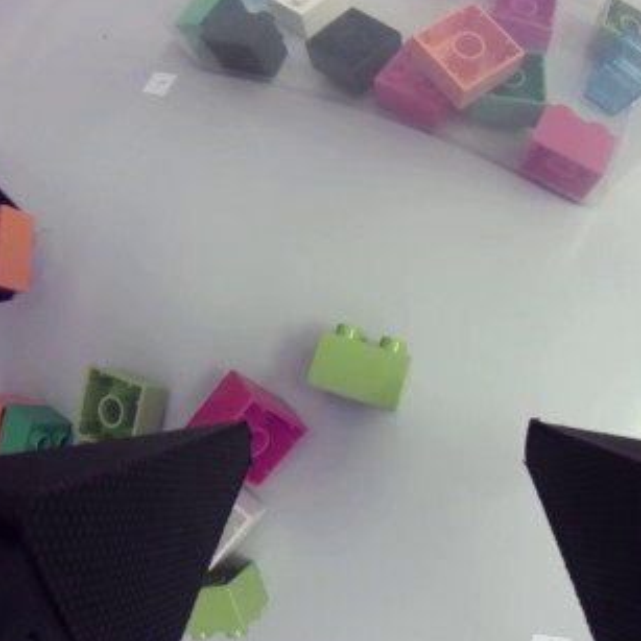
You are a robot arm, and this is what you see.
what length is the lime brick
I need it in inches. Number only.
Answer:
1.2
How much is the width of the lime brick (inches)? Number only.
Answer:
0.8
